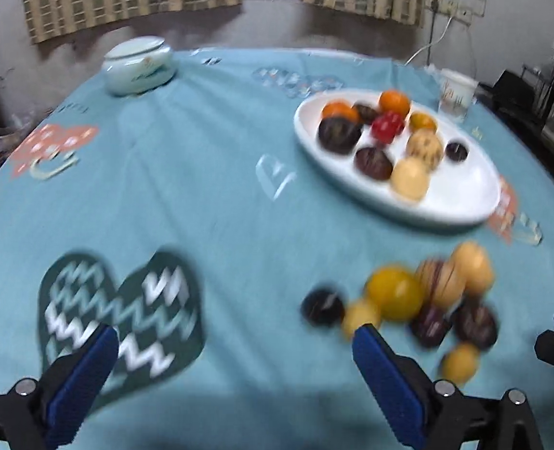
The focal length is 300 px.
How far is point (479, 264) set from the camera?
0.189 metres

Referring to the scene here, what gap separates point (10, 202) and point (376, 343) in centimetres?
37.1

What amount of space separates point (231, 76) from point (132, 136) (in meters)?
0.226

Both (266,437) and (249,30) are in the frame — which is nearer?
(266,437)

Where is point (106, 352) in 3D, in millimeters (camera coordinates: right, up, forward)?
(-61, -47, 87)

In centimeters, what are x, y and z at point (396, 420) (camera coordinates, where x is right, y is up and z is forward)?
(4.0, -5.9, 7.1)

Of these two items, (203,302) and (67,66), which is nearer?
(203,302)

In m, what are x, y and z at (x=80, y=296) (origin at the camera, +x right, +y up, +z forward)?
(-0.143, -0.051, 0.177)

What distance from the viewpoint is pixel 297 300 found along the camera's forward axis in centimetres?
19.8

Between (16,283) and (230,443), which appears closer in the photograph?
(230,443)

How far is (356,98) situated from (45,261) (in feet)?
1.365

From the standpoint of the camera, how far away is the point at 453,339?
18.1 centimetres

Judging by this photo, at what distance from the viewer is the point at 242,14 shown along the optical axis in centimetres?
90.0

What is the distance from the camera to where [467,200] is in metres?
0.283

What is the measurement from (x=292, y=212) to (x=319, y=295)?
94 mm

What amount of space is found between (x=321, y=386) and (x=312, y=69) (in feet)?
1.754

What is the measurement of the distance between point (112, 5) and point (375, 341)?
4.083 ft

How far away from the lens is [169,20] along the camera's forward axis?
0.874m

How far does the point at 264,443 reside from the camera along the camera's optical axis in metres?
0.130

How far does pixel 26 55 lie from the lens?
0.800 meters

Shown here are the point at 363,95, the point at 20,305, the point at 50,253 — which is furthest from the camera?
the point at 363,95

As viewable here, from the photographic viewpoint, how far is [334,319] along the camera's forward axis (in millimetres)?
172

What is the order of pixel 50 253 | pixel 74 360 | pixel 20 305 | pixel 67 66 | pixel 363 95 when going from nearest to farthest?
pixel 74 360 → pixel 20 305 → pixel 50 253 → pixel 363 95 → pixel 67 66
